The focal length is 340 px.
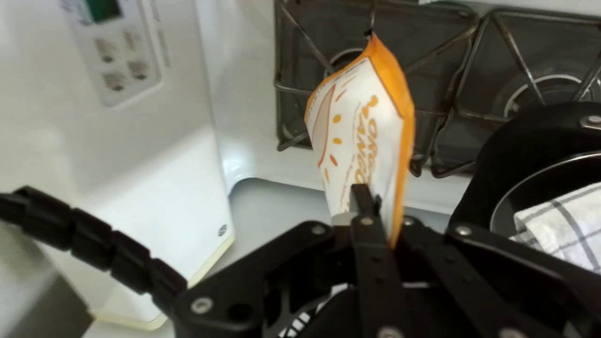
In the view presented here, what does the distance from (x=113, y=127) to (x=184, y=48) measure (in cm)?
8.8

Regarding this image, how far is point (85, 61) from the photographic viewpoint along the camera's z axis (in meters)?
0.22

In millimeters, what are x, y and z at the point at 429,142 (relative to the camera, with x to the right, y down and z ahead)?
(172, -39, 469)

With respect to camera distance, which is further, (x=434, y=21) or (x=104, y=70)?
(x=434, y=21)

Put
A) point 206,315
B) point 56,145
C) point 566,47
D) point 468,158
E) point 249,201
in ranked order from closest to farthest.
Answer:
1. point 206,315
2. point 56,145
3. point 566,47
4. point 468,158
5. point 249,201

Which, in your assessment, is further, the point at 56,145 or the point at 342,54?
the point at 342,54

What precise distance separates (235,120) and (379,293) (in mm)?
442

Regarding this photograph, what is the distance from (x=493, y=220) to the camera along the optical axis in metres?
0.34

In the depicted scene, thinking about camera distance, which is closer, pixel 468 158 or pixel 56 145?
pixel 56 145

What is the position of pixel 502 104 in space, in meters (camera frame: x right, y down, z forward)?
(0.242, -0.080, 0.417)

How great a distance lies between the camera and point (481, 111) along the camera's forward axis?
42.8 cm

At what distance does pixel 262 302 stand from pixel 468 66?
0.39m

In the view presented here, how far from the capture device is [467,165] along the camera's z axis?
444 mm

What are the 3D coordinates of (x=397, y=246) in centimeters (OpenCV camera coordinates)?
(3.1, 2.5, 11.4)

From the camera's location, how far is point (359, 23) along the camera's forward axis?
0.38 m

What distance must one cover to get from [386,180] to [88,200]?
0.23 meters

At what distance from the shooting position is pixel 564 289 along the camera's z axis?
0.09 meters

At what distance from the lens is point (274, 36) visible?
414 millimetres

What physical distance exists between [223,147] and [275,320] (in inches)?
17.24

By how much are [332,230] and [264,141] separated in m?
0.41

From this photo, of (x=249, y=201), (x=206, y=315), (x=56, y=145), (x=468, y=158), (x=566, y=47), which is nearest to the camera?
(x=206, y=315)

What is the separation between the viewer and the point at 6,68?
18.2cm

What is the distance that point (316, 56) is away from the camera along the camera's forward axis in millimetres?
408
